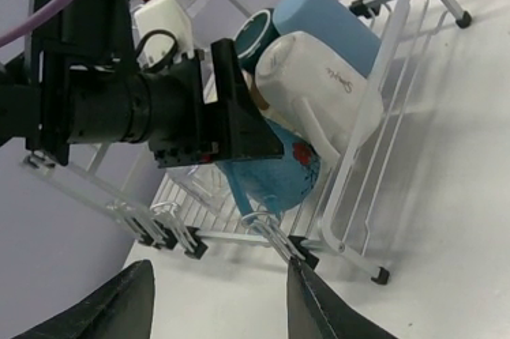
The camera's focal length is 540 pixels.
**Question:** Against the white mug located at column 312, row 87, is the blue mug located at column 282, row 183 down or up in the picture?
**Answer:** down

**Question:** If the robot picked up the white mug located at column 312, row 87 and carried it over to the rack located at column 322, row 228, would it move up or down in the image?
**Answer:** down

**Question:** Does the width of the white mug located at column 312, row 87 fall short of 60 mm? True or false?
**Answer:** false

